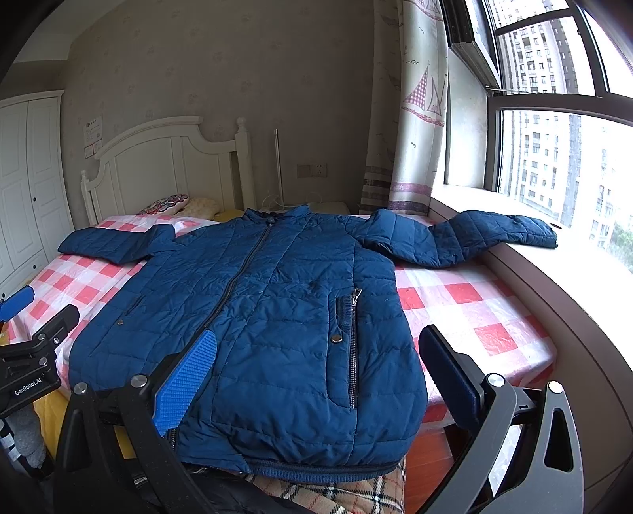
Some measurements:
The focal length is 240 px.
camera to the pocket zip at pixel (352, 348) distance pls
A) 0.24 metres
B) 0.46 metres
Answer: A)
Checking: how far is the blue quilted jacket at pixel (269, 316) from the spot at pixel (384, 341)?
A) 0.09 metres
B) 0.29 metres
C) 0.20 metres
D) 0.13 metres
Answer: D)
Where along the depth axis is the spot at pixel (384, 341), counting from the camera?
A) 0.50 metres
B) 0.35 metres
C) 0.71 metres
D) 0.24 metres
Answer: D)
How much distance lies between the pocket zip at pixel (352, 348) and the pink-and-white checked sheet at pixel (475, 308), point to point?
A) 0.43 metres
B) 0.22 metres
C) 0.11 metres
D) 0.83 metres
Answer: B)
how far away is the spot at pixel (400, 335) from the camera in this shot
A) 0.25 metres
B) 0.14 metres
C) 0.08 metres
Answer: A)
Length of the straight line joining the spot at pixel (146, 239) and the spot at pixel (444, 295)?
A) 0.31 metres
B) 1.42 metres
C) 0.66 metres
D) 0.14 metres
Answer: C)
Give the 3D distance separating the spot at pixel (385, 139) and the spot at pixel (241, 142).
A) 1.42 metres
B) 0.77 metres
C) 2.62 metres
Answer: B)
